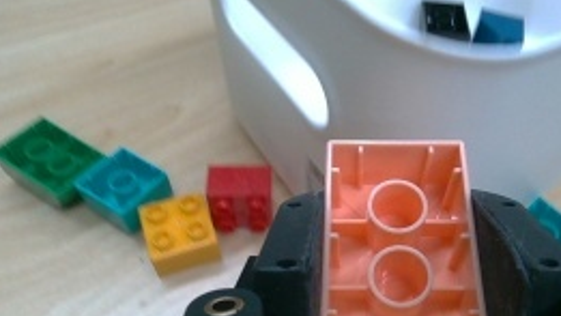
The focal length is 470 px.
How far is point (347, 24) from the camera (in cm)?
13.0
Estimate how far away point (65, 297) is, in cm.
21.9
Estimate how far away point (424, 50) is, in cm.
11.8
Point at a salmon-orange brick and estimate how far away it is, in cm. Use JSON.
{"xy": [396, 269], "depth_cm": 9.5}
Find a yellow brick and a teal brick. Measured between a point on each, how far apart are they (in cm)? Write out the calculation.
Yellow brick: pixel (179, 231), depth ≈ 22.5 cm
Teal brick: pixel (123, 183), depth ≈ 24.0 cm
Offset across the image ≈ 4.2 cm
Depth offset = 24.0 - 22.5 = 1.5 cm
Total distance = sqrt(offset across the image^2 + depth offset^2) = sqrt(4.2^2 + 1.5^2) = 4.5 cm
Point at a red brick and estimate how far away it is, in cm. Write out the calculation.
Position in the image: (239, 196)
Edge pixels: (209, 200), (271, 197)
Apparent size = sqrt((271 - 209)^2 + (200 - 197)^2) = 62 px
True size ≈ 3.0 cm
Depth = focal length * true size / apparent size = 470 * 3.0 / 62 = 22.7 cm
